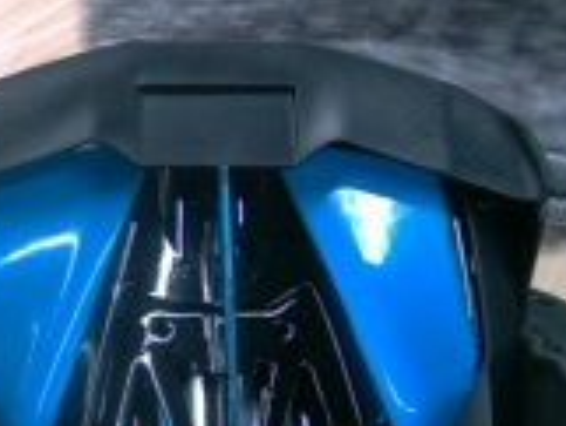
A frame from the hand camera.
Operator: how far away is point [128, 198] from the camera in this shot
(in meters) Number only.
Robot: 0.075
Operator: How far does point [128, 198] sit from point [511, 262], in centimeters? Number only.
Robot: 4.0
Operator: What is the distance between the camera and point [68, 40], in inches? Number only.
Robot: 11.9
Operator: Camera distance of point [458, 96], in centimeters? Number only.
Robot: 8.3
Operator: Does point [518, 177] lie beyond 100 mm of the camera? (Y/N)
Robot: N
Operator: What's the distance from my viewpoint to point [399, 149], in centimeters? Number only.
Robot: 7.9
